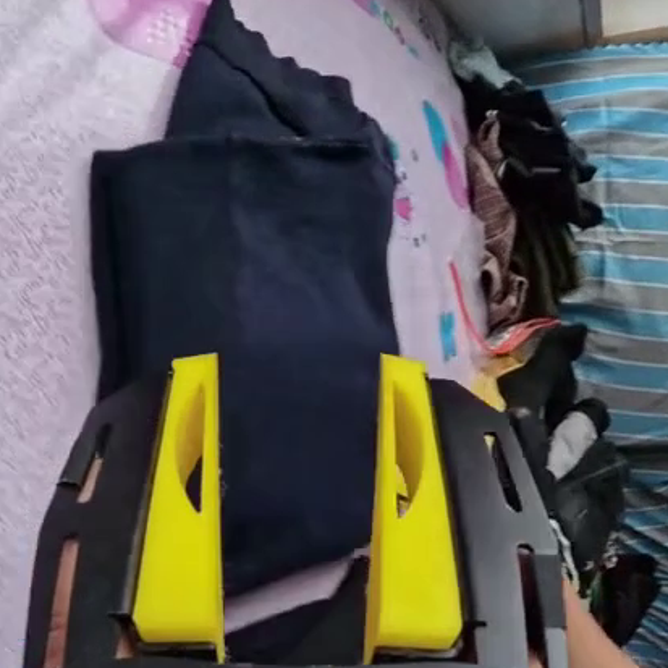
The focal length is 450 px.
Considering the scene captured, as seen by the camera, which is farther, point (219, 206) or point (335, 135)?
point (335, 135)

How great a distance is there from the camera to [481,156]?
1.059 meters

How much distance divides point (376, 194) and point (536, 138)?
2.477 feet

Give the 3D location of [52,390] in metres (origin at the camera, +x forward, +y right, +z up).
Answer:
(0.215, -0.152, -0.029)

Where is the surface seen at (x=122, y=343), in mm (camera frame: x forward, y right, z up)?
(237, -118, -4)

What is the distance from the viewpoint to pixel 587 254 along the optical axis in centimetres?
132.1

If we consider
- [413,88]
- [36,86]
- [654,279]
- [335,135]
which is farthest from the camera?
[654,279]

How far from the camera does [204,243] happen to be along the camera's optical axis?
0.269m

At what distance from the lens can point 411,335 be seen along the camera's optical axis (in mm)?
635

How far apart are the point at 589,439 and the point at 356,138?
1.193 meters

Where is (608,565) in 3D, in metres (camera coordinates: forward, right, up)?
(1.281, 0.964, -0.760)

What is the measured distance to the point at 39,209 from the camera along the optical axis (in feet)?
0.710

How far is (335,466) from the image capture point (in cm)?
35.4

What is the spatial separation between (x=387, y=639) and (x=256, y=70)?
40.2cm

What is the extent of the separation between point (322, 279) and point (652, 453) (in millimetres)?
1541

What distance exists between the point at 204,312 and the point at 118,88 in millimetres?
173

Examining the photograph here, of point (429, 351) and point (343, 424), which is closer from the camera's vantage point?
point (343, 424)

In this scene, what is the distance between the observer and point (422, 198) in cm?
75.5

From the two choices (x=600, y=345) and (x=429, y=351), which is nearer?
(x=429, y=351)

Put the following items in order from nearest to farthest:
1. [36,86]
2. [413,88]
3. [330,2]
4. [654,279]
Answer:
[36,86]
[330,2]
[413,88]
[654,279]

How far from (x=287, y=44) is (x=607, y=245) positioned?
1.240 metres

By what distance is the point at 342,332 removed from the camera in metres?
0.378

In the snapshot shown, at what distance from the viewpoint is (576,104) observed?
132.4cm
